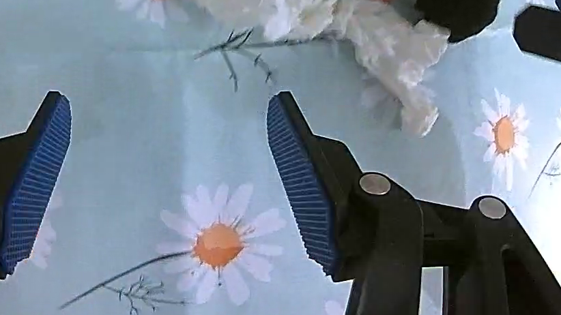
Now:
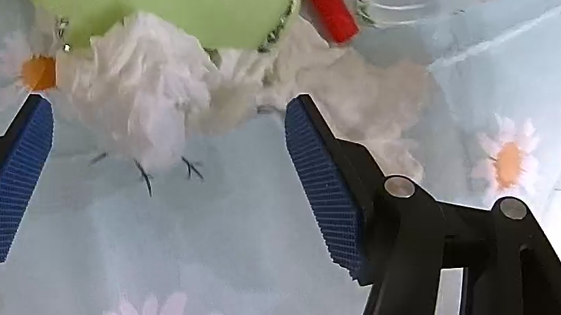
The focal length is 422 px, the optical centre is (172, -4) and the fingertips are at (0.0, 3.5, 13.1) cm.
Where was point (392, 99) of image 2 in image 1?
[419, 47]
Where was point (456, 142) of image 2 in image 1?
[465, 101]
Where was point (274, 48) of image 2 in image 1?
out of view
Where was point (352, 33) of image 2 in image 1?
out of view
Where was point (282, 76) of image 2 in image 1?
[344, 9]
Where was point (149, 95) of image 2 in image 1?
out of view
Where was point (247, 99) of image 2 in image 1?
[321, 19]
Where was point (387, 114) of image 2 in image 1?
[415, 57]
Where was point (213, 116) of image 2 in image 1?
[300, 25]
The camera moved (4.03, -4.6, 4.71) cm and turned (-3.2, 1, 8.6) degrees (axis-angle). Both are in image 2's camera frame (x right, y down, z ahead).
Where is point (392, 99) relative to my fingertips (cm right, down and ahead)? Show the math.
Same point in image 1: (419, 47)
Lens distortion: too large to triangulate
Depth ≈ 14.4 cm
Right of the camera ≈ 8.5 cm
Down from the camera ≈ 4.0 cm
Offset = (right, down, depth) - fingertips = (8.5, 4.0, 14.4) - (0.0, 3.5, 13.1) = (8.5, 0.5, 1.3) cm
If I closed now, would that point be between the fingertips? no
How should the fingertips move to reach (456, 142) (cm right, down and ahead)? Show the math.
Same point in image 1: (465, 101)
Lens distortion: too large to triangulate
Depth ≈ 16.4 cm
Right of the camera ≈ 14.0 cm
Down from the camera ≈ 7.2 cm
Offset = (right, down, depth) - fingertips = (14.0, 7.2, 16.4) - (0.0, 3.5, 13.1) = (14.0, 3.7, 3.3) cm
If I closed now, would that point be between the fingertips? no
